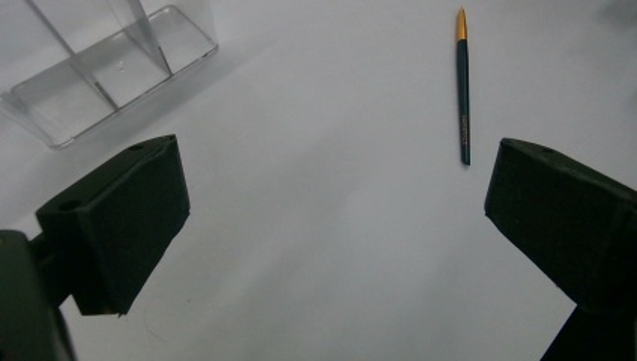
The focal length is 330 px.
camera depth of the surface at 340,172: 21.1 cm.
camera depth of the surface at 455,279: 19.2 cm.
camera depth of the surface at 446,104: 24.1 cm.
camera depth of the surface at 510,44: 27.2 cm.
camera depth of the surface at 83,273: 6.1 cm.
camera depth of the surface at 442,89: 24.6 cm.
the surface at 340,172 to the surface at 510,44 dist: 19.3 cm.
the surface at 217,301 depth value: 17.3 cm.
